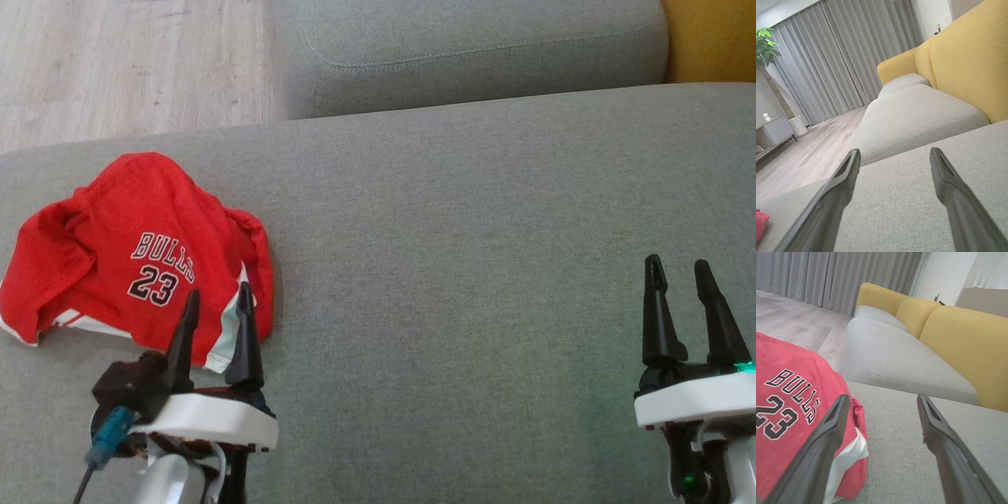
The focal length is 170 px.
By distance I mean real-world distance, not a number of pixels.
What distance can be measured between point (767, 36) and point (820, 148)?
2307 millimetres

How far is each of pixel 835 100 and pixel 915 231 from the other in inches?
151.49

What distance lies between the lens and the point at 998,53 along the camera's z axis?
48.6 cm

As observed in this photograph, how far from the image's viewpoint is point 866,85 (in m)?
3.700

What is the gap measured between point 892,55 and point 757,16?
2.630 meters

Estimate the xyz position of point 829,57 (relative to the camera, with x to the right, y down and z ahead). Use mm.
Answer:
(-1035, -1359, 3583)

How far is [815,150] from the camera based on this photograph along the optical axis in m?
2.124

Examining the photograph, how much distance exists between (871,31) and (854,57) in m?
0.572

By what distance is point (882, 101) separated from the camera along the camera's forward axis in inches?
51.33

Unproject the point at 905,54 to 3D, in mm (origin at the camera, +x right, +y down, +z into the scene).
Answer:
(363, -1088, 2704)

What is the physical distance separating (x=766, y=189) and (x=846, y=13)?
3184mm

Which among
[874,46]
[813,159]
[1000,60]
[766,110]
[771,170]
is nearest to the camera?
[1000,60]

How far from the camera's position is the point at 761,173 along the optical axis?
210.8 centimetres

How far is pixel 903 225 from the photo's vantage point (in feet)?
0.754

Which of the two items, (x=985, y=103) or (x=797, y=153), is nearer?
(x=985, y=103)

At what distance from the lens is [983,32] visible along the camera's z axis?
1.717 ft

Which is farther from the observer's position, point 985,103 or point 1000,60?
point 985,103

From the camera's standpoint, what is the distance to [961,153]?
1.107ft

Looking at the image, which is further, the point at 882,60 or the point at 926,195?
the point at 882,60

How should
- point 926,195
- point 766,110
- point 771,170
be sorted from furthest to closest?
point 766,110 → point 771,170 → point 926,195

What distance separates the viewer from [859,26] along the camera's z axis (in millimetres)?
3368

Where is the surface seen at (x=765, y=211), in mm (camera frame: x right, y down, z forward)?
(-301, 220, 439)

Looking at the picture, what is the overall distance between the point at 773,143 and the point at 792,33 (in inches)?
88.19
